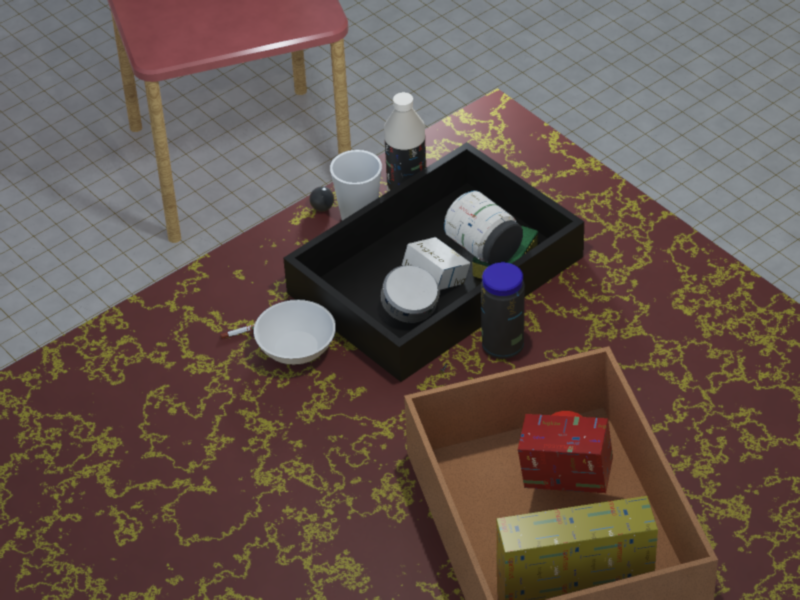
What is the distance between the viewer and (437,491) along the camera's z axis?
295.0cm

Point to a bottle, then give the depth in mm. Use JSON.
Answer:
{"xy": [404, 142], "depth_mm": 3405}

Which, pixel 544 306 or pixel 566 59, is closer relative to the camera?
pixel 544 306

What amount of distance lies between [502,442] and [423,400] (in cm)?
15.3

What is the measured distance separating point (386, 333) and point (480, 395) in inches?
7.69

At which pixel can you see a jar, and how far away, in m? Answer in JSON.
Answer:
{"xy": [502, 310], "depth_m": 3.163}

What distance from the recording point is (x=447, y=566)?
9.743 feet

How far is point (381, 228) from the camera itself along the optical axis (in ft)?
11.22

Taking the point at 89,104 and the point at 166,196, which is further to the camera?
the point at 89,104

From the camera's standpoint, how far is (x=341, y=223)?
335.3 cm

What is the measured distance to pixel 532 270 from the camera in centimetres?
330.6

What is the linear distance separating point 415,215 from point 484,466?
0.53 metres

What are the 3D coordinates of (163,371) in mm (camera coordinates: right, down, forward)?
(-350, 106, 3248)

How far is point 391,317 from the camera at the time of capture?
330.7 cm

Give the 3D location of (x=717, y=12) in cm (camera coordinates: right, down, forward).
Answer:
(73.7, -66.7, 510.1)

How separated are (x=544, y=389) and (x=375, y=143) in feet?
5.90

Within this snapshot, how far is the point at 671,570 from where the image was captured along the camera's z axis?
2800 millimetres

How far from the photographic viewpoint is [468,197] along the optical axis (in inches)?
130.45

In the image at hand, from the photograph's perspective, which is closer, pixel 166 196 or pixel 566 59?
pixel 166 196
